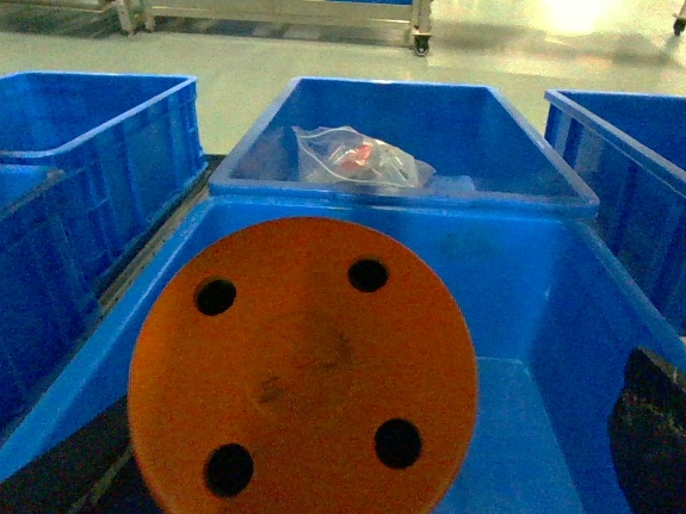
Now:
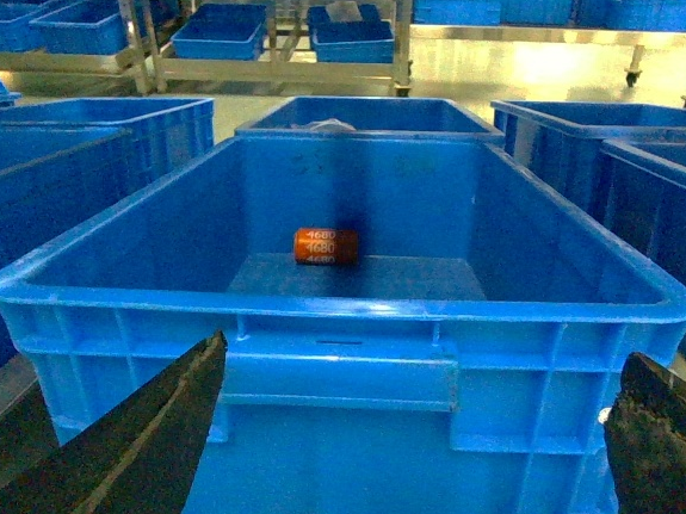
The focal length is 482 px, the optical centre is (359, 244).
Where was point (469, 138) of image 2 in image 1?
[547, 211]
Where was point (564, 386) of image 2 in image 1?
out of view
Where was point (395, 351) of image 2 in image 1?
out of view
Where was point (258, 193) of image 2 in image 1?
hidden
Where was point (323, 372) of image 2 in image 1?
out of view
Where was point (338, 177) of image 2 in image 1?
hidden
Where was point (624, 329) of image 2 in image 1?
out of view
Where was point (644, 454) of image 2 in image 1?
on the gripper
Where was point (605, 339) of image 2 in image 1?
out of view
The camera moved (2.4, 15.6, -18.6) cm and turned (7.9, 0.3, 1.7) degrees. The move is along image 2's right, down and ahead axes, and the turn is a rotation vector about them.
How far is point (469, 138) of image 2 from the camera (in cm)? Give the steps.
Match in image 1: (547, 211)
Lens distortion: small
With the camera's turn undone = (547, 211) rotated by (-7.9, -0.3, -1.7) degrees = (544, 272)
Disparity in y = 272 - 138 = 134 px
Pixels from centre = 272 - 244 = 28 px
Depth = (focal length * move down - pixels from centre * move ahead) / disparity = (482 * 15.6 - 28 * (-18.6)) / 134 = (7519.2 - (-520.8)) / 134 = 8040 / 134 = 60.0 cm
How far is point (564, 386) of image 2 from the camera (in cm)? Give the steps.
Match in image 1: out of view, so can't triangulate
Depth by eye ~ 22.1 cm
